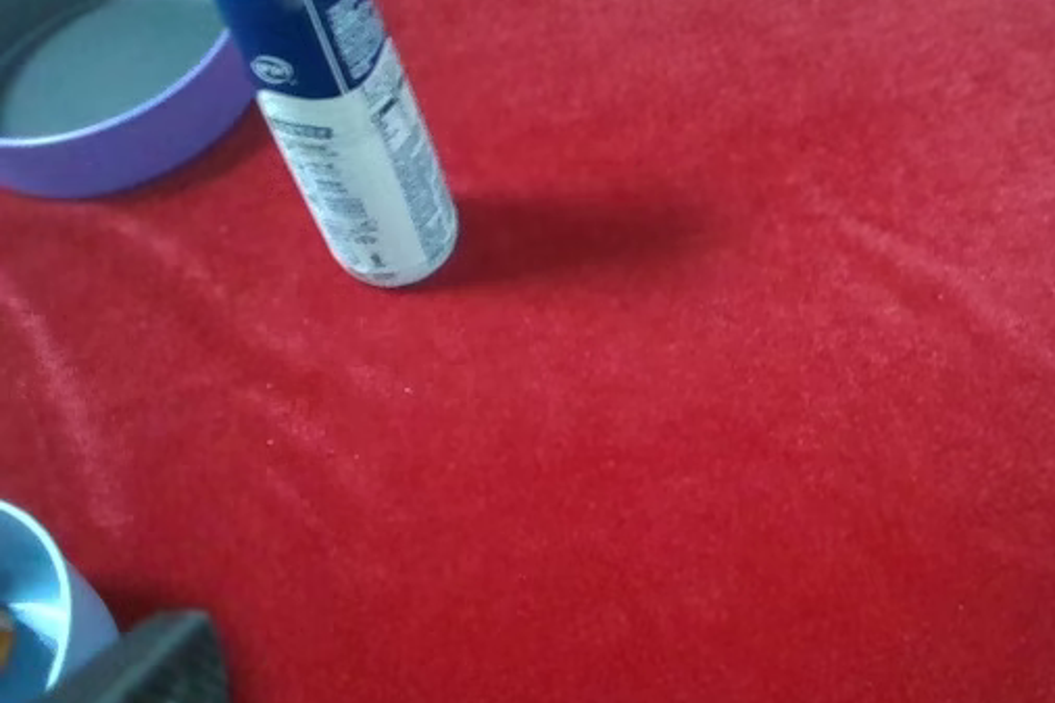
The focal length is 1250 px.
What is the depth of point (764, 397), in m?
0.448
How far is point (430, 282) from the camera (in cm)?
49.5
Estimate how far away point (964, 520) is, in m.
0.412
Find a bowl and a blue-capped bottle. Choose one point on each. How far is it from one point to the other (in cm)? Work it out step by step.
Bowl: pixel (36, 593), depth ~ 42.1 cm
Blue-capped bottle: pixel (324, 76), depth ~ 40.6 cm
Difference across the image ~ 19.5 cm
Depth difference = 42.1 - 40.6 = 1.5 cm
Straight-line distance = sqrt(difference across the image**2 + depth difference**2) = sqrt(19.5**2 + 1.5**2) = 19.6 cm
